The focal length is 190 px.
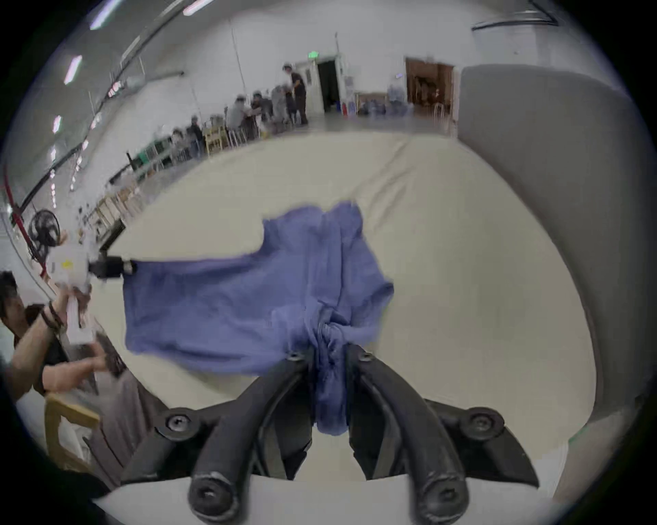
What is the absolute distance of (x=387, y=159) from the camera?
676mm

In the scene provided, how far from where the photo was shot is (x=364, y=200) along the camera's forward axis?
0.49 meters

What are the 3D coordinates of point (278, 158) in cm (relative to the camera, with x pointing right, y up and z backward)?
(-24.9, 52.2, -86.6)

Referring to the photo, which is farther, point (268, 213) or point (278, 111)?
point (278, 111)

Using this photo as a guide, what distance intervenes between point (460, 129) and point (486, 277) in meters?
1.07

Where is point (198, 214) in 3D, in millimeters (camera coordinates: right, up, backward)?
(-492, 185, -619)

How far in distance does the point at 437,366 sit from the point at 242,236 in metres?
0.49

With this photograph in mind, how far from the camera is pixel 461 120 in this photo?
2.405 feet

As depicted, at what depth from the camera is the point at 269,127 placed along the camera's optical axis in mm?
3717

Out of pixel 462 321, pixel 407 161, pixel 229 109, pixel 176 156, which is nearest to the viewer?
pixel 462 321

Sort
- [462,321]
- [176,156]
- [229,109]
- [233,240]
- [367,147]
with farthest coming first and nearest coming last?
1. [176,156]
2. [229,109]
3. [367,147]
4. [233,240]
5. [462,321]

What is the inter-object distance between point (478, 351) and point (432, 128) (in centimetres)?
527.6

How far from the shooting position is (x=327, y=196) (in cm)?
52.5

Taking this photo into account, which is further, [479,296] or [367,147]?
[367,147]

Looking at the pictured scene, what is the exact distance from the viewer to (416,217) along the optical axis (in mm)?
420

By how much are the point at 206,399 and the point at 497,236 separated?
674 millimetres

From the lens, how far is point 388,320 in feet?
0.90

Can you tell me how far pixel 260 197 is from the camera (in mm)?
592

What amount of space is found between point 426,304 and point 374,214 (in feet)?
0.82

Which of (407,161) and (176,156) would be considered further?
(176,156)

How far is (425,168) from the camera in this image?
0.60 meters

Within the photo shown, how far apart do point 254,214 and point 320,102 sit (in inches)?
274.55

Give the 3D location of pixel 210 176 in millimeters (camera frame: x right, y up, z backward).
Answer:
(-690, 505, -932)
